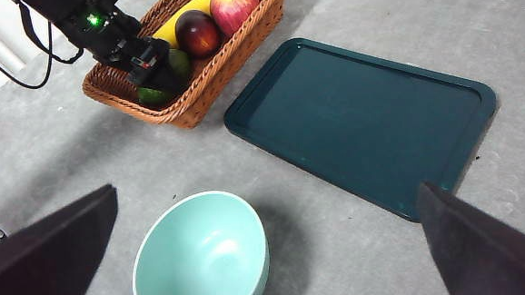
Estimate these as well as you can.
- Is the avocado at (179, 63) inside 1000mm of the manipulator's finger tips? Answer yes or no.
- yes
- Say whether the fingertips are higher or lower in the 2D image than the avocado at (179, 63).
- lower
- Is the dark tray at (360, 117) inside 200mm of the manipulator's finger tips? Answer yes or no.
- no
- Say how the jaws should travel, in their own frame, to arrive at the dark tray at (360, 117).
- 100mm right, 107mm down, 299mm forward
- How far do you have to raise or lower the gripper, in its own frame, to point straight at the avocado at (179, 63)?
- 76mm down
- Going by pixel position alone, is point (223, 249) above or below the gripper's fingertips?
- below
